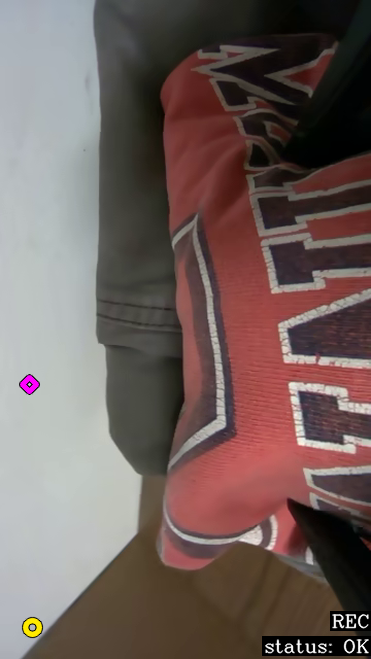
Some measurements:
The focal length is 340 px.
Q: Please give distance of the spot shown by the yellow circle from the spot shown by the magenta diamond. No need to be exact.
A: 242 millimetres
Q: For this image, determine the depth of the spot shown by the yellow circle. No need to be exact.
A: 278 millimetres
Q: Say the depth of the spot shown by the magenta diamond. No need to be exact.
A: 184 millimetres
